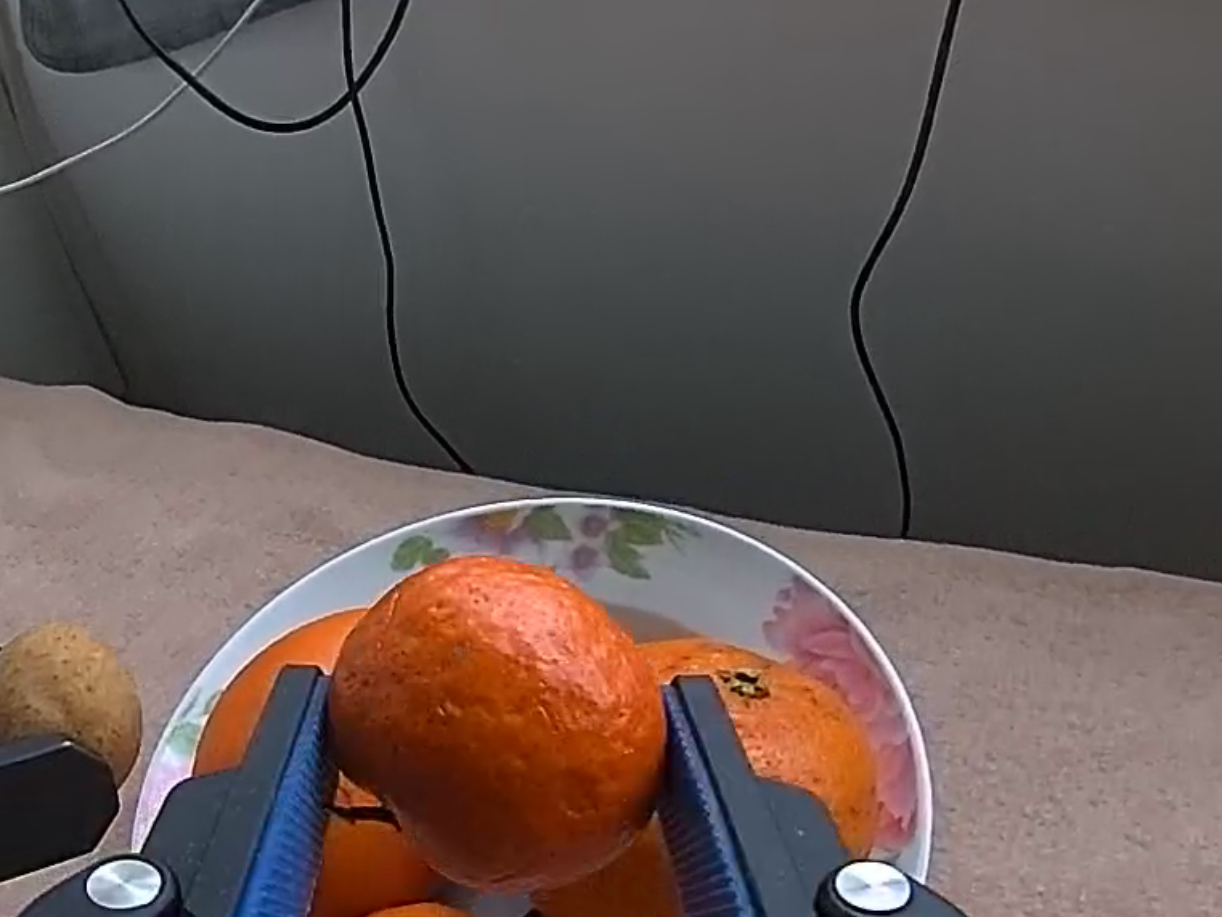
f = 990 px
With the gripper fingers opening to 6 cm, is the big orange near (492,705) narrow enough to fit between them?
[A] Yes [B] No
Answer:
[A]
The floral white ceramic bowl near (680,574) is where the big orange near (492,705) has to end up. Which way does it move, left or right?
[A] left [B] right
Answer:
[B]
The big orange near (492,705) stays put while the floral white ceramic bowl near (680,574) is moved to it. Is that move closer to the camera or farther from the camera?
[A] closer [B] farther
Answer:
[A]
